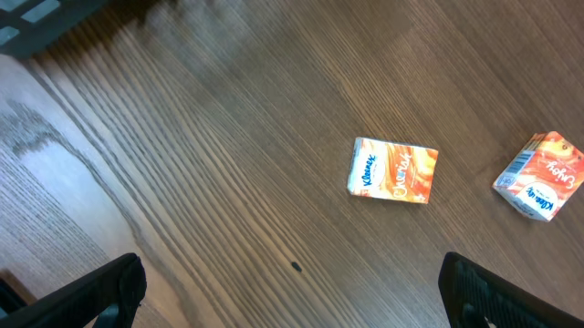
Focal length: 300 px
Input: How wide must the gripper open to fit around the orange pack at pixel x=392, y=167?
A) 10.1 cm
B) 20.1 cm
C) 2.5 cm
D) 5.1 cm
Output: D
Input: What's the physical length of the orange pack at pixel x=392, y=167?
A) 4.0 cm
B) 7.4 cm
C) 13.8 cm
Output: B
